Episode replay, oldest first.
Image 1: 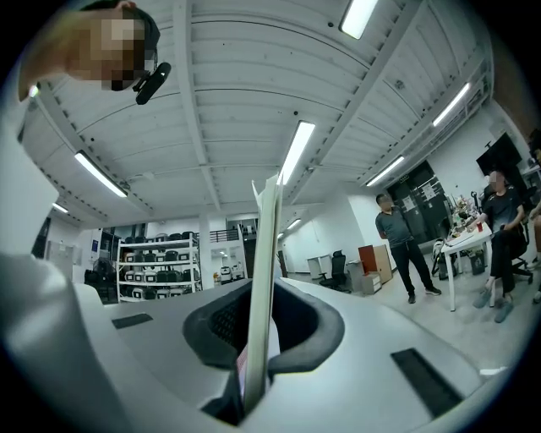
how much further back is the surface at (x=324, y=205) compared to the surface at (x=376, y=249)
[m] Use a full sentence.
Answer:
Subtracting the depth of the surface at (x=376, y=249) from that of the surface at (x=324, y=205) gives 1.56 m.
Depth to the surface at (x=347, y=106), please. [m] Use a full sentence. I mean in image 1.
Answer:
From the lens, the surface at (x=347, y=106) is about 1.33 m away.
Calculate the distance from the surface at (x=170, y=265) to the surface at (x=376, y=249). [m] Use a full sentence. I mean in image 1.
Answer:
The distance separating the surface at (x=170, y=265) and the surface at (x=376, y=249) is roughly 4.64 m.
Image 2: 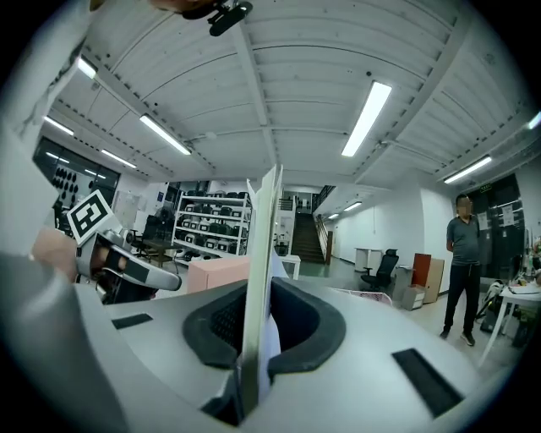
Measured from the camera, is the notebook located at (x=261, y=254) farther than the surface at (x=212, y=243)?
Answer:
Nope.
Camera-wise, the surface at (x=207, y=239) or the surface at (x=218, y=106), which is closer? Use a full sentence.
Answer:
Weighing the surface at (x=207, y=239) against the surface at (x=218, y=106) for camera distance, the nearer is the surface at (x=218, y=106).
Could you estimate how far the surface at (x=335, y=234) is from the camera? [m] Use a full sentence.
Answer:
The surface at (x=335, y=234) sits 4.92 m from the camera.
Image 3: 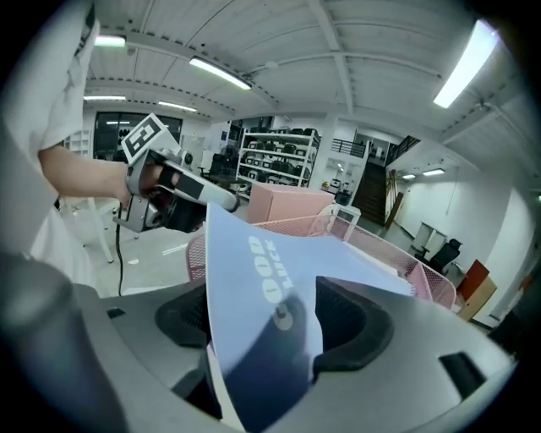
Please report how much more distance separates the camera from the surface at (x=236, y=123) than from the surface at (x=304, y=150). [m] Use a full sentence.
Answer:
Along the depth axis, the surface at (x=236, y=123) lies beyond the surface at (x=304, y=150) by 3.27 m.
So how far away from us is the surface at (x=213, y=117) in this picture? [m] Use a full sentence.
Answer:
The distance from the camera to the surface at (x=213, y=117) is 4.54 m.
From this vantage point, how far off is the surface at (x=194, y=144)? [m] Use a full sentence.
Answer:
From the viewpoint of this photo, the surface at (x=194, y=144) is 4.63 m away.
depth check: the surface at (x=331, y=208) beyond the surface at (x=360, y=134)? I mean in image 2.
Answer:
Yep.
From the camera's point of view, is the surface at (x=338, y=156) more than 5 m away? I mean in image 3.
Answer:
Yep.
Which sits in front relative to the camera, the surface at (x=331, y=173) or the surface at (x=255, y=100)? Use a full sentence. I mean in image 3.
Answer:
From the camera's viewpoint, the closer of the surface at (x=331, y=173) and the surface at (x=255, y=100) is the surface at (x=255, y=100).
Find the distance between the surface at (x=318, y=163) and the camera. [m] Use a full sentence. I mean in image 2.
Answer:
Relative to the camera, the surface at (x=318, y=163) sits at a depth of 2.75 m.
